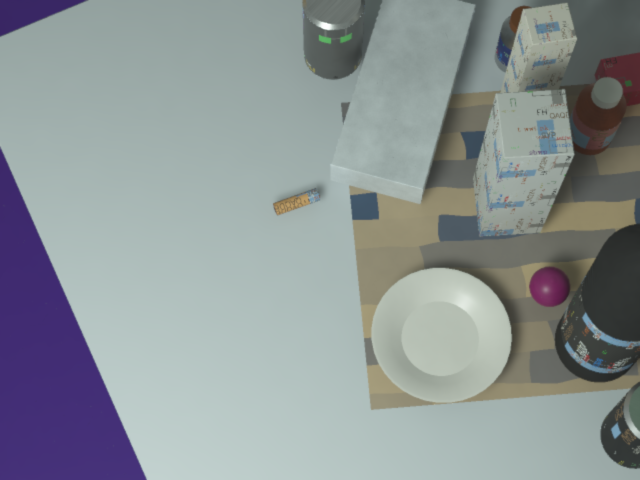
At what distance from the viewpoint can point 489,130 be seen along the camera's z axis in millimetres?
1312

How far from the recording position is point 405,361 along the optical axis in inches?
54.17

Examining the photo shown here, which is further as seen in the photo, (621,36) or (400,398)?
(621,36)

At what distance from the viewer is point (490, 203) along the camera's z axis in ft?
4.397

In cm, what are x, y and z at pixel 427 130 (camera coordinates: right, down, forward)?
(11.6, -11.8, 142.7)

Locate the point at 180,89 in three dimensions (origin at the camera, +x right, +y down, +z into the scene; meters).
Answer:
(-0.157, -0.170, 1.493)

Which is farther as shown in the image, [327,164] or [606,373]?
[327,164]

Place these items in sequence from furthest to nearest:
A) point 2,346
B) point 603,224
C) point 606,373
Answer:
1. point 2,346
2. point 603,224
3. point 606,373

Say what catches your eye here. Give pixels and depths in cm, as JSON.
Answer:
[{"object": "box", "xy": [402, 97], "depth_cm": 144.1}]

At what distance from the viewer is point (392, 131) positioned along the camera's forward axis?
1.427 metres

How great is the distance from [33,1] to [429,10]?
49.98 inches

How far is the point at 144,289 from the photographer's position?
1411mm

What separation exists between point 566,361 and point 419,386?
0.154 m

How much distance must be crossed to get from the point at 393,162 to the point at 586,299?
28.8 cm

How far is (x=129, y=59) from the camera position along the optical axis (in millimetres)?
1507

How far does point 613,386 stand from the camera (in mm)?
1373

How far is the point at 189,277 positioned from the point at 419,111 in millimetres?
306

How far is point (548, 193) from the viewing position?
1.325m
